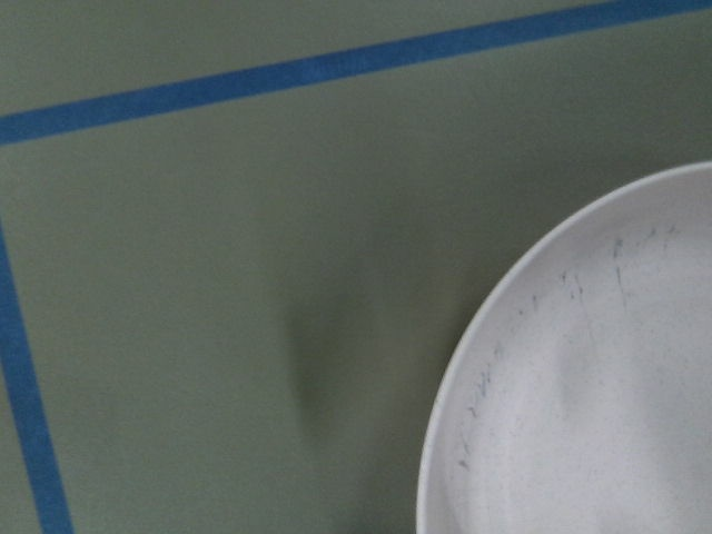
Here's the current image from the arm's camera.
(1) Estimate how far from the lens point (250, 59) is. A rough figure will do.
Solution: 18cm
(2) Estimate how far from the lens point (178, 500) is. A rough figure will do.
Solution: 18cm
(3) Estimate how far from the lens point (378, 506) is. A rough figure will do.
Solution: 19cm
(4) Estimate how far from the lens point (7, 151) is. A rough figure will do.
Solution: 17cm
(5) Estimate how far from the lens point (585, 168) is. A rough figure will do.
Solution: 20cm
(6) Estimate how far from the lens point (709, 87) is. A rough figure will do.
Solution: 20cm
